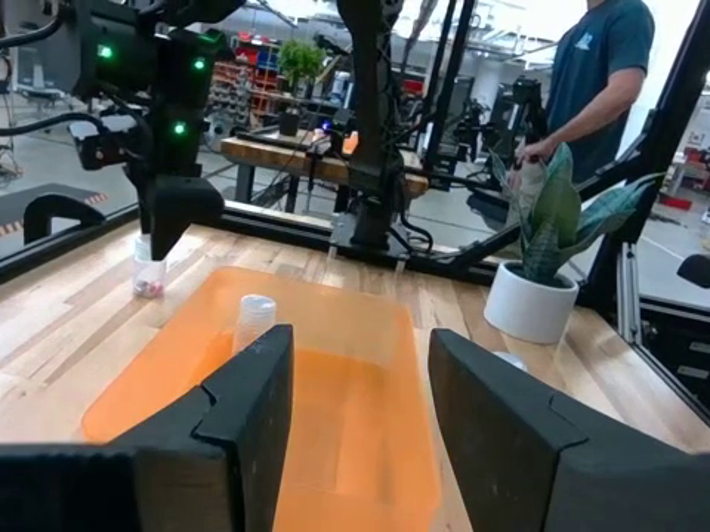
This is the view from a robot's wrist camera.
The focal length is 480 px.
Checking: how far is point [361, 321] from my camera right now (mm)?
476
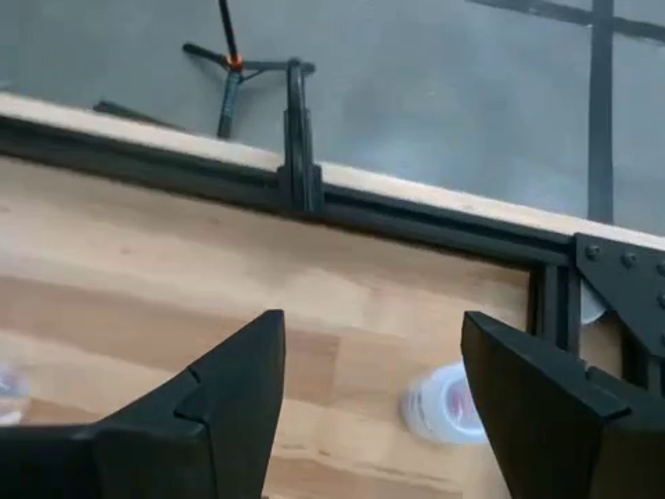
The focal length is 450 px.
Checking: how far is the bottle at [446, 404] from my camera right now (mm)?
179
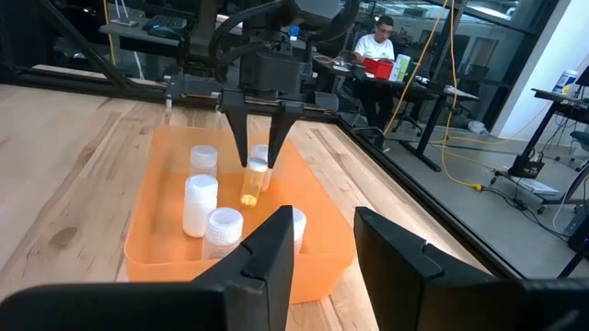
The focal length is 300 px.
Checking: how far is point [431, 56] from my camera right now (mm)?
3345
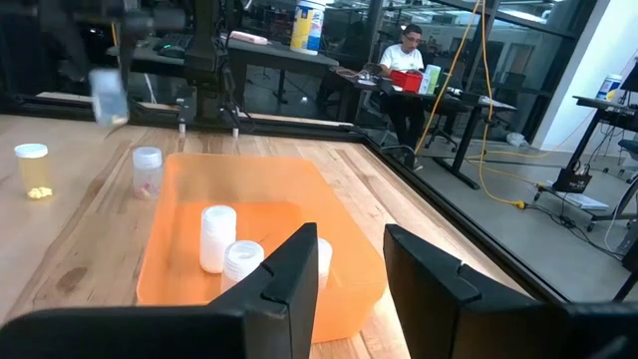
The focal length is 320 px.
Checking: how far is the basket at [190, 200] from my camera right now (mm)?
427
